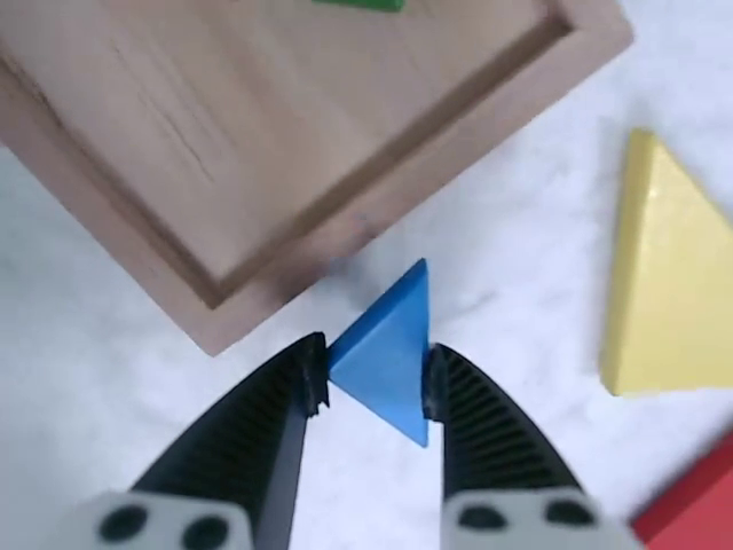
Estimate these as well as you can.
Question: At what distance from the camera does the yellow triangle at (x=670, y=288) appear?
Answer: Around 149 millimeters.

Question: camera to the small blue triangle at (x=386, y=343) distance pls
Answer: Around 122 millimeters.

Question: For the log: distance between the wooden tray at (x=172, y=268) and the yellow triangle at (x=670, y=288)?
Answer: Around 140 millimeters.

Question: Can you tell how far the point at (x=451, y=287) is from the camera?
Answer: Around 157 millimeters.

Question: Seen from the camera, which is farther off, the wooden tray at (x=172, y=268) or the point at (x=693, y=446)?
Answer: The point at (x=693, y=446).

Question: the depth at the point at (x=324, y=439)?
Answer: Around 175 millimeters.

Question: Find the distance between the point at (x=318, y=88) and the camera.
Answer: Around 132 millimeters.

